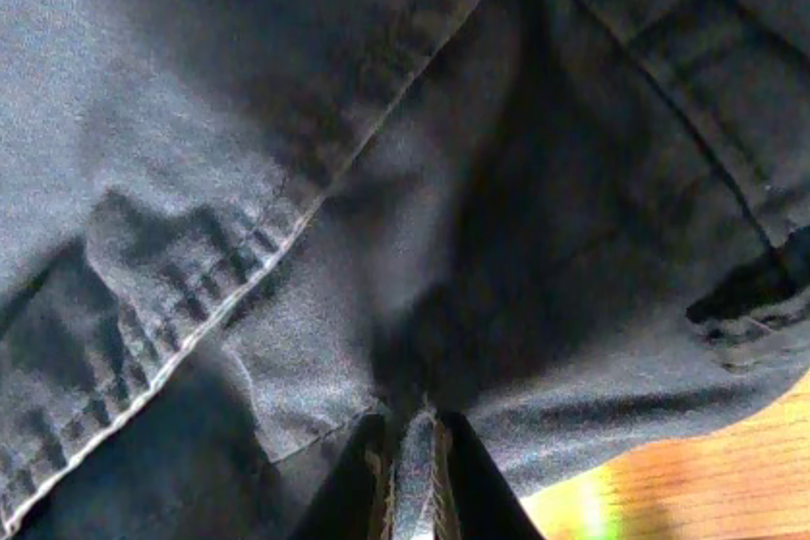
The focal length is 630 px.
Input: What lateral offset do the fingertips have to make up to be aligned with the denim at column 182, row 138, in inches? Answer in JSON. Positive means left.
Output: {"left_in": 1.7}
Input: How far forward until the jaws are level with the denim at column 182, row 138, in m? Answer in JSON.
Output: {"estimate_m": 0.041}
